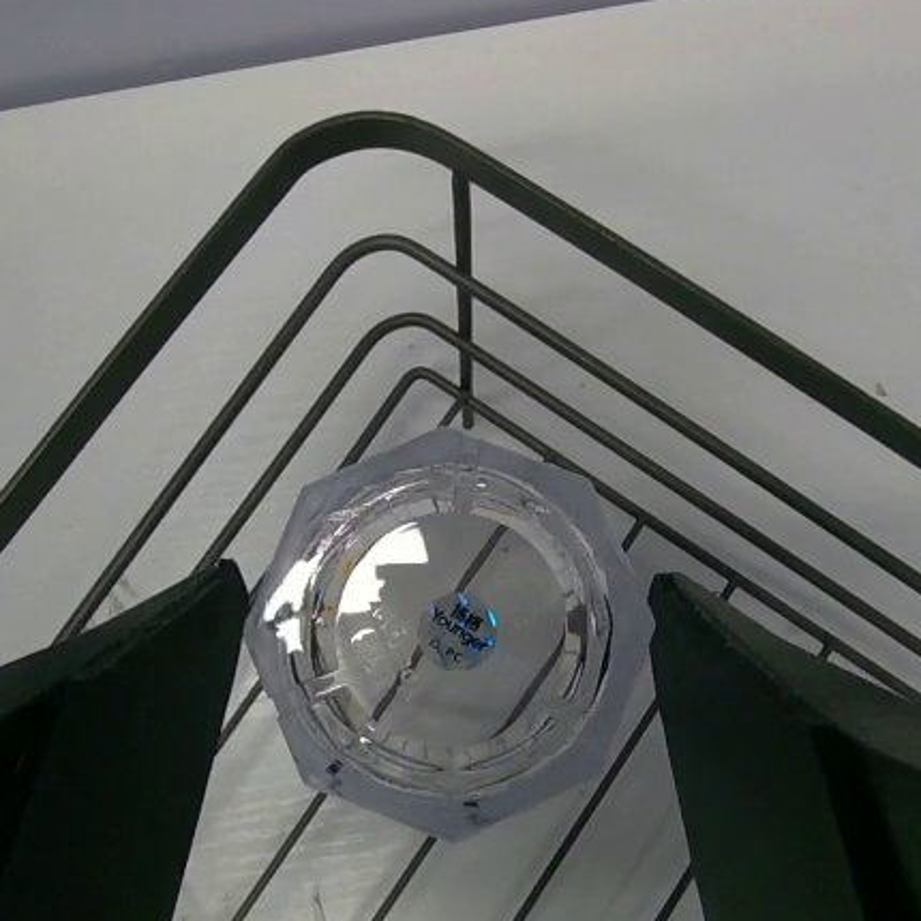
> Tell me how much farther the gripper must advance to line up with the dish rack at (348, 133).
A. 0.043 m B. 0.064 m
B.
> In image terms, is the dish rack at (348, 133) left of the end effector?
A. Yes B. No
A.
